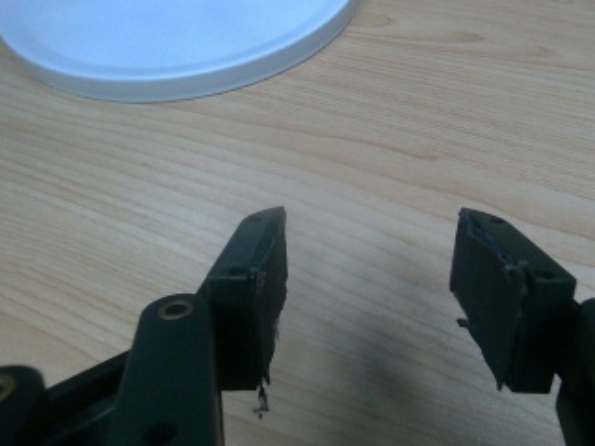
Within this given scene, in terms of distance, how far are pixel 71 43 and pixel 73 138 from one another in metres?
0.061

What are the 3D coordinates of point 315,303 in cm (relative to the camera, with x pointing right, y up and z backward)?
(0.6, -2.6, -13.0)

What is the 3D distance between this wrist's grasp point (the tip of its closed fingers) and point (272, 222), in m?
0.029

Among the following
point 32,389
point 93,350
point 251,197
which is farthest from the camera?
point 251,197

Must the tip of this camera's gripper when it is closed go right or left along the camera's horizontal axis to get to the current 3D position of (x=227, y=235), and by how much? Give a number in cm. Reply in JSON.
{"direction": "left", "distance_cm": 4.3}

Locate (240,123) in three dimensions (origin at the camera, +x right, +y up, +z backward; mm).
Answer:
(-25, 44, -181)

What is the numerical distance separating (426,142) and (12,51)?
20.5 centimetres

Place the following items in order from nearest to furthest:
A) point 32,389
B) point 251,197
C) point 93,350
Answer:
point 32,389 < point 93,350 < point 251,197

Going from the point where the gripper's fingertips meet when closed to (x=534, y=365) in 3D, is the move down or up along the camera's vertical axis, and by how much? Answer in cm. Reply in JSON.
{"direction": "down", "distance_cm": 1.8}

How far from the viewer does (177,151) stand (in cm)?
17.5

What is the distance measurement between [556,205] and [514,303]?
0.313 feet

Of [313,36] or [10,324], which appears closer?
[10,324]

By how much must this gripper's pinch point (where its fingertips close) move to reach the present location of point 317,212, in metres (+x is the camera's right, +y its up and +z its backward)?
(-0.010, 0.012, -0.039)

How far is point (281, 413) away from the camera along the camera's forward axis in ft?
0.371

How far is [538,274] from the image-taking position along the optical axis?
0.068 meters

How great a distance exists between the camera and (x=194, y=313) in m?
0.071

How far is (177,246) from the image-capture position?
148 millimetres

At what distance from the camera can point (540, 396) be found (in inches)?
4.26

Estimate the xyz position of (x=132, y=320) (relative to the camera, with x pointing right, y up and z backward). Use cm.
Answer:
(-5.2, -3.1, -13.3)

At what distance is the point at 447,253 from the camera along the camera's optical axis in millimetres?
136

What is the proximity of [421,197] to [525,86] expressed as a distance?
86 mm

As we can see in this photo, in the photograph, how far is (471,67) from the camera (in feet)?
0.626

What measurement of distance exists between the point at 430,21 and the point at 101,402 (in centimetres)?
22.9

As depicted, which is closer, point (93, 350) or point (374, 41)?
point (93, 350)

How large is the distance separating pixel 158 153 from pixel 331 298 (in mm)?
98

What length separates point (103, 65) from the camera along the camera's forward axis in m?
0.197

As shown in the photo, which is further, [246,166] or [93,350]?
[246,166]
